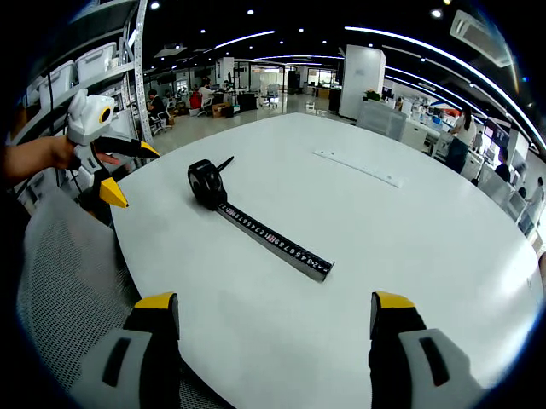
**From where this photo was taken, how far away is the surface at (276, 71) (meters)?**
The surface at (276, 71) sits 4.973 meters from the camera.

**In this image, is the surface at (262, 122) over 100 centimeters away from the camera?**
nope

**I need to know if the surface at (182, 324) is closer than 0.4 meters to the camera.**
yep

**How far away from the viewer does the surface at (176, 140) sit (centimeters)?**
Relative to the camera, the surface at (176, 140) sits at a depth of 291.1 centimeters.

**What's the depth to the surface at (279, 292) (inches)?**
The surface at (279, 292) lies at roughly 8.6 inches from the camera.

